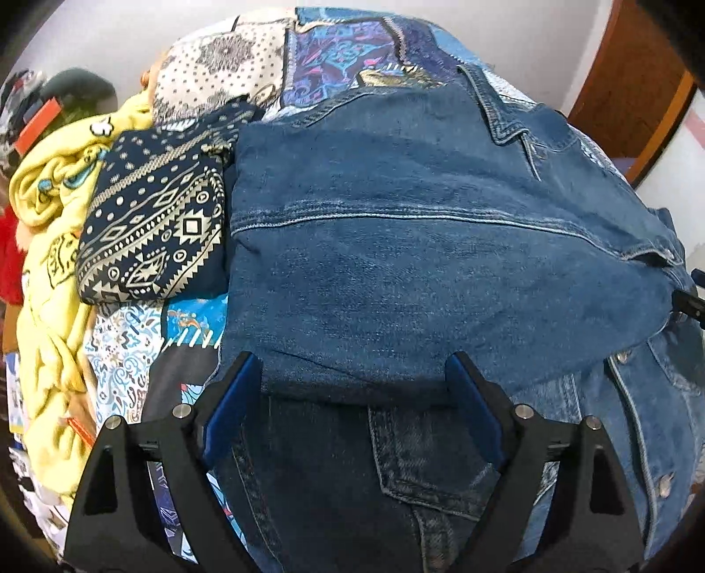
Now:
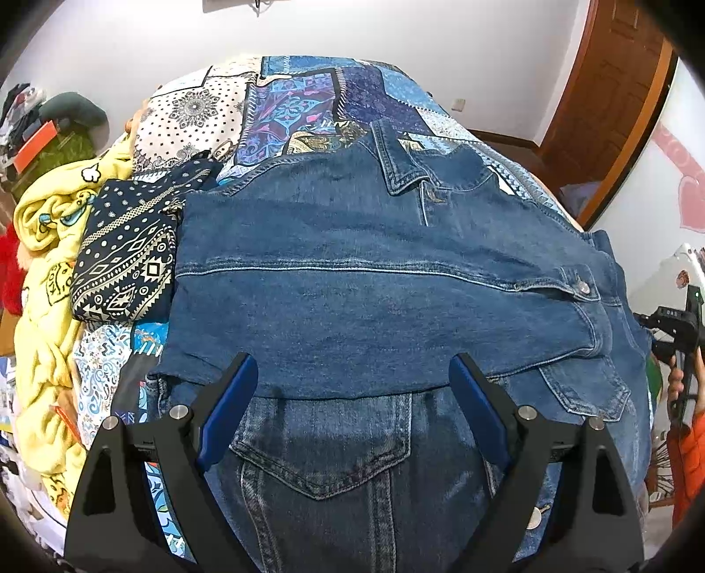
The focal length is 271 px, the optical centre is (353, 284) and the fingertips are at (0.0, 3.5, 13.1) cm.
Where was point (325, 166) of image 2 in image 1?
[426, 101]
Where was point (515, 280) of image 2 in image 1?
[621, 249]
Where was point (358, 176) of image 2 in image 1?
[461, 118]
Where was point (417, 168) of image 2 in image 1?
[518, 119]
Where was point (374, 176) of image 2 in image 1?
[476, 121]
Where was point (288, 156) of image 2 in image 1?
[375, 88]
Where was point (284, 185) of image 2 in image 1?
[379, 118]
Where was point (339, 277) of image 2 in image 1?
[488, 231]
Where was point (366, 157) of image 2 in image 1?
[466, 99]
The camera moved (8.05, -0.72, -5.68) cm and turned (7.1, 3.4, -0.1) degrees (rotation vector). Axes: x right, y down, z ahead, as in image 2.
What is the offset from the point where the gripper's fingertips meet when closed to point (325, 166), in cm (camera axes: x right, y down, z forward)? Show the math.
Match in image 1: (426, 101)
Lens distortion: too large to triangulate
Depth by eye ~ 26.8 cm
Right of the camera ~ -2.9 cm
Down from the camera ~ -12.6 cm
From the fingertips = (right, down, depth) - fingertips = (-2.9, -12.6, 26.8) - (0.0, 3.5, 13.1) = (-2.9, -16.1, 13.7) cm
Between the fingers? no
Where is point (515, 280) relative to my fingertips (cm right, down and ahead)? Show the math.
Match in image 1: (621, 249)
Lens distortion: too large to triangulate
Depth by eye ~ 22.2 cm
Right of the camera ~ 15.3 cm
Down from the camera ~ -0.3 cm
From the fingertips = (right, down, depth) - fingertips = (15.3, -0.3, 22.2) - (0.0, 3.5, 13.1) = (15.3, -3.8, 9.1) cm
Between the fingers? no
